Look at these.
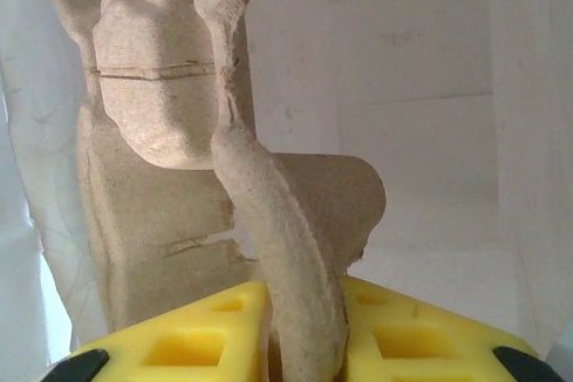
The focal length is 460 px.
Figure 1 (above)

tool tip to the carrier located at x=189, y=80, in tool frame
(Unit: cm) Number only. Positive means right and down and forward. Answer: [-2.2, -4.1, 1.8]
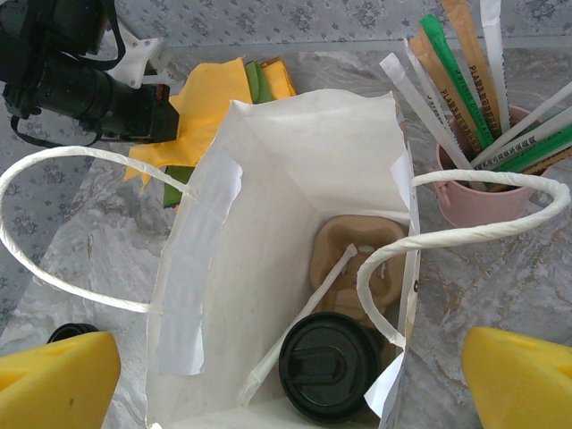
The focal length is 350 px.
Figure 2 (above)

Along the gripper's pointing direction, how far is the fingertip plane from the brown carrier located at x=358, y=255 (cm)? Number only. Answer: 30.3
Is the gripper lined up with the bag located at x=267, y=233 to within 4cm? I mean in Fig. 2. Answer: no
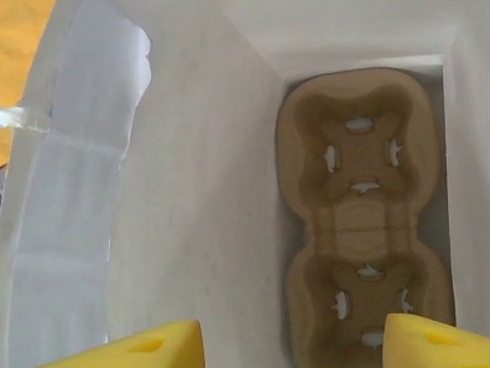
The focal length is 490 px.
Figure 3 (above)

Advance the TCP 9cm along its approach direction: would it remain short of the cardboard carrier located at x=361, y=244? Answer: yes
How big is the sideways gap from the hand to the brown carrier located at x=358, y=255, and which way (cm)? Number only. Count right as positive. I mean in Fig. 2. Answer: 8.9
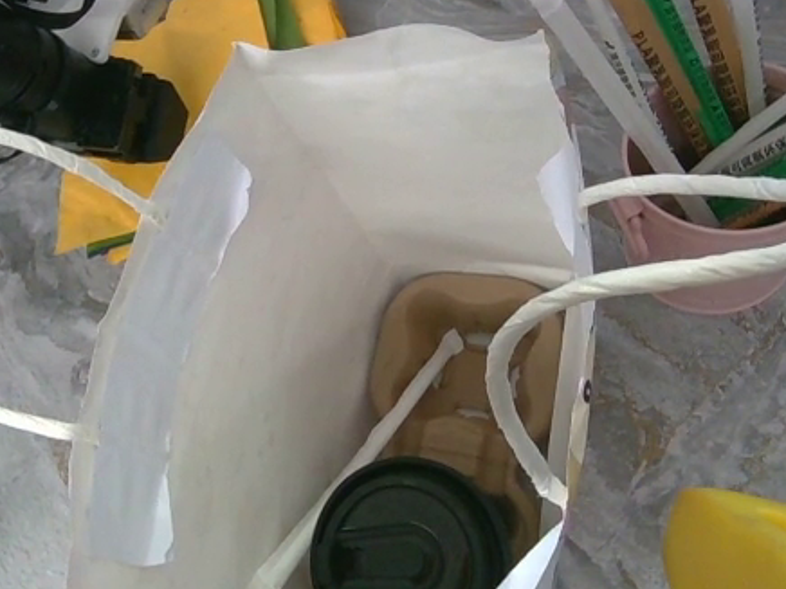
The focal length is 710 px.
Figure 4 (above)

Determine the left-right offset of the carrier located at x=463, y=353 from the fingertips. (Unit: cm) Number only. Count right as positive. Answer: 9.6
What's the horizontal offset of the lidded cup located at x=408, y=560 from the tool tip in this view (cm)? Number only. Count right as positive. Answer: 4.0
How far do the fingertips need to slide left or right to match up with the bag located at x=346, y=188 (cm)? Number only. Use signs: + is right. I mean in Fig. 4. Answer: 1.7
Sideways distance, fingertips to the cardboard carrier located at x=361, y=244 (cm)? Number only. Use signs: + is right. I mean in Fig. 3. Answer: 4.9
